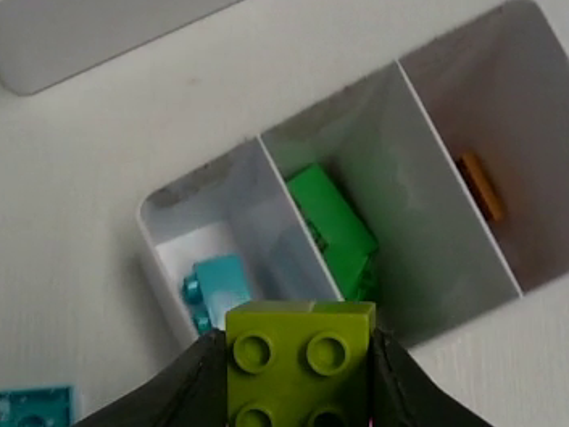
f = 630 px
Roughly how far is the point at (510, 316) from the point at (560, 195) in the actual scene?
114 mm
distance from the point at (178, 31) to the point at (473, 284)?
205 mm
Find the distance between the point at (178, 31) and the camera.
338 mm
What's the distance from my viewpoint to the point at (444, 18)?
379 mm
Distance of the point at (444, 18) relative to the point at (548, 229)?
185 mm
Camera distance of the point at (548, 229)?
239 mm
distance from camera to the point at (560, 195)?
232 mm
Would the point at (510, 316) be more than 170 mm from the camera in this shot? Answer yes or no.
yes
